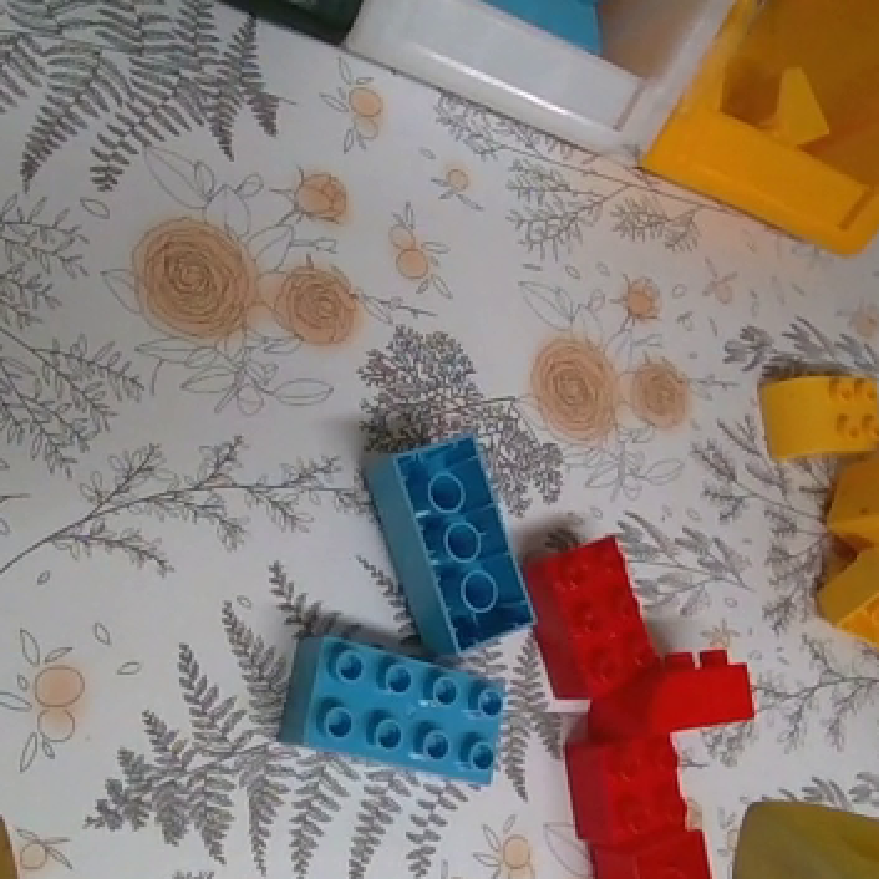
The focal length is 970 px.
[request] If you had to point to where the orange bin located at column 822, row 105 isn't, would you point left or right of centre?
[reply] left
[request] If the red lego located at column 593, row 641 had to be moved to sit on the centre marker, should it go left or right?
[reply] left
